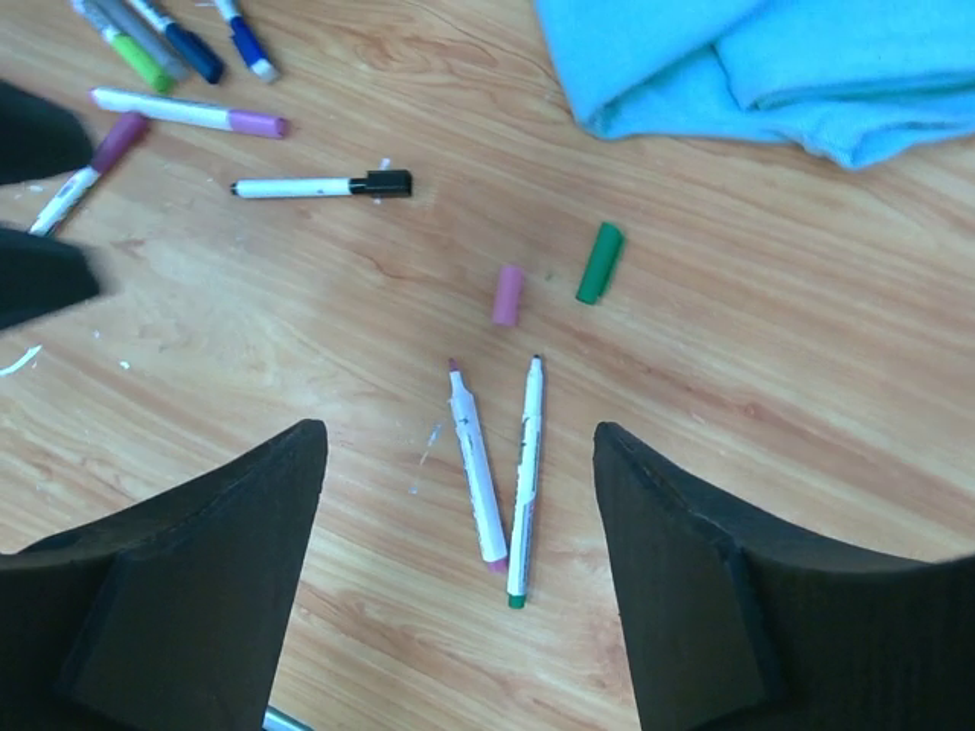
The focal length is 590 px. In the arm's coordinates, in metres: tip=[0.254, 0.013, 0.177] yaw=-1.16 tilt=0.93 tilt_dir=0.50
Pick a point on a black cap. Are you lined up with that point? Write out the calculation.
Black cap: pixel (381, 183)
Going straight down, the gripper lands at: (509, 415)
Offset right in the image ≈ -0.066 m
Offset up in the image ≈ 0.124 m
Image right, in the arm's axes = (cos(yaw), sin(yaw)) = (cos(-1.16), sin(-1.16)) = (0.399, -0.917)
Image up, in the arm's axes = (-sin(yaw), cos(yaw)) = (0.917, 0.399)
Move = offset right · image right + offset up · image up = -0.066 · (0.399, -0.917) + 0.124 · (0.917, 0.399) = (0.087, 0.110) m
Goal = tip + move = (0.254, 0.013) + (0.087, 0.110) = (0.341, 0.123) m
Length of the move = √(0.087² + 0.110²) = 0.140 m
Lined up (within 0.02 m)? 0.140 ≥ 0.02, so no
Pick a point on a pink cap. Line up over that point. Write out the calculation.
Pink cap: pixel (249, 122)
Going straight down, the gripper lands at: (509, 415)
Offset right in the image ≈ -0.145 m
Offset up in the image ≈ 0.163 m
Image right, in the arm's axes = (cos(yaw), sin(yaw)) = (cos(-1.16), sin(-1.16)) = (0.399, -0.917)
Image up, in the arm's axes = (-sin(yaw), cos(yaw)) = (0.917, 0.399)
Move = offset right · image right + offset up · image up = -0.145 · (0.399, -0.917) + 0.163 · (0.917, 0.399) = (0.092, 0.198) m
Goal = tip + move = (0.254, 0.013) + (0.092, 0.198) = (0.346, 0.211) m
Length of the move = √(0.092² + 0.198²) = 0.218 m
Lined up before the move (within 0.02 m)? 0.218 ≥ 0.02, so no
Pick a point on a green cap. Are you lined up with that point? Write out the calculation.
Green cap: pixel (607, 247)
Going straight down, the gripper lands at: (509, 415)
Offset right in the image ≈ 0.051 m
Offset up in the image ≈ 0.086 m
Image right, in the arm's axes = (cos(yaw), sin(yaw)) = (cos(-1.16), sin(-1.16)) = (0.399, -0.917)
Image up, in the arm's axes = (-sin(yaw), cos(yaw)) = (0.917, 0.399)
Move = offset right · image right + offset up · image up = 0.051 · (0.399, -0.917) + 0.086 · (0.917, 0.399) = (0.099, -0.012) m
Goal = tip + move = (0.254, 0.013) + (0.099, -0.012) = (0.353, 0.001) m
Length of the move = √(0.099² + (-0.012)²) = 0.100 m
Lined up (within 0.02 m)? 0.100 ≥ 0.02, so no
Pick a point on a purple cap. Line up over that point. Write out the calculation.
Purple cap: pixel (130, 128)
Going straight down, the gripper lands at: (509, 415)
Offset right in the image ≈ -0.220 m
Offset up in the image ≈ 0.166 m
Image right, in the arm's axes = (cos(yaw), sin(yaw)) = (cos(-1.16), sin(-1.16)) = (0.399, -0.917)
Image up, in the arm's axes = (-sin(yaw), cos(yaw)) = (0.917, 0.399)
Move = offset right · image right + offset up · image up = -0.220 · (0.399, -0.917) + 0.166 · (0.917, 0.399) = (0.064, 0.268) m
Goal = tip + move = (0.254, 0.013) + (0.064, 0.268) = (0.318, 0.281) m
Length of the move = √(0.064² + 0.268²) = 0.276 m
Lined up before the move (within 0.02 m)? 0.276 ≥ 0.02, so no
